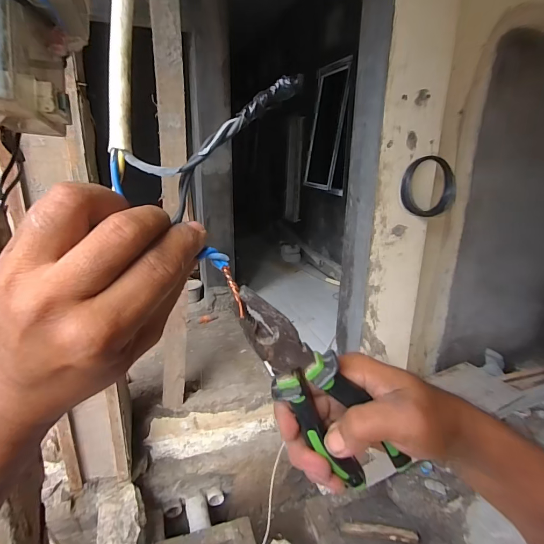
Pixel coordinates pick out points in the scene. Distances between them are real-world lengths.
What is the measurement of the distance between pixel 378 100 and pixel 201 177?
159.2 centimetres

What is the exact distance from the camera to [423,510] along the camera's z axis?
161.1cm

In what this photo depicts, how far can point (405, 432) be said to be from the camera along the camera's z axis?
0.214 meters

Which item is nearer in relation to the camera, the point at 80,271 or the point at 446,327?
the point at 80,271

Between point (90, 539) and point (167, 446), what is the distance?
561 mm

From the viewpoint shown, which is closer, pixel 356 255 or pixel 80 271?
pixel 80 271

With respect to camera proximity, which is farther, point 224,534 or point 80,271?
point 224,534

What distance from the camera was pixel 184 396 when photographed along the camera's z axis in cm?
198.5

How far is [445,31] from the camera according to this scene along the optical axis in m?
1.555

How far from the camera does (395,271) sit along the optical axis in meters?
1.891

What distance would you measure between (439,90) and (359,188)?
0.560m

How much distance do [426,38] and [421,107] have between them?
27.4 cm

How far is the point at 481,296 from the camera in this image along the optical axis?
239.5cm

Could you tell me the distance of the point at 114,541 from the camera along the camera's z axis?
4.849 feet

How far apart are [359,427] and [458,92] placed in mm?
2061

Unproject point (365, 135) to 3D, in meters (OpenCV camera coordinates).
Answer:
(0.472, -0.686, 1.785)

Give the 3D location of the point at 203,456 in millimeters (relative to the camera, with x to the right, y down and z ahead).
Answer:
(-393, 1057, 2035)

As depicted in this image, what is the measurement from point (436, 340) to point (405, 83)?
5.081ft

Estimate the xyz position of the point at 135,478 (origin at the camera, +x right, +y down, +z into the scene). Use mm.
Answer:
(-707, 1073, 1840)

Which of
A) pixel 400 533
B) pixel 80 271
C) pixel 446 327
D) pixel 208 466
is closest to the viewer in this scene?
pixel 80 271

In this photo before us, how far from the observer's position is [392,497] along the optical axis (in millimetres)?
1783

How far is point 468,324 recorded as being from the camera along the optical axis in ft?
7.938

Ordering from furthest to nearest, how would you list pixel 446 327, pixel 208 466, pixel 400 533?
pixel 446 327 → pixel 208 466 → pixel 400 533
